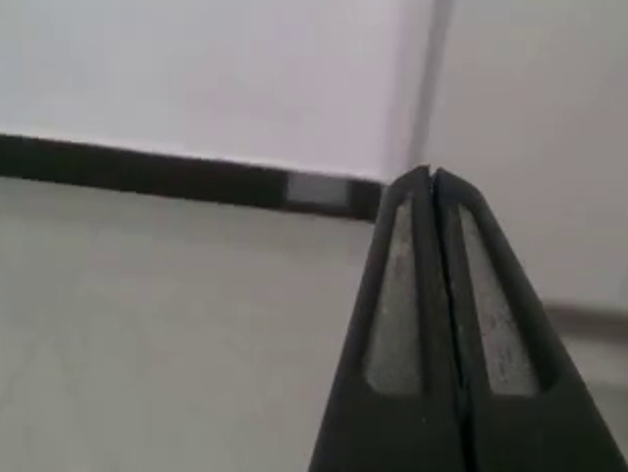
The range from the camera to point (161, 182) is 81 cm.
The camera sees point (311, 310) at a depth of 72 cm.
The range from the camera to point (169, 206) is 81 cm.
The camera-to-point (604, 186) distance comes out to 51 cm.
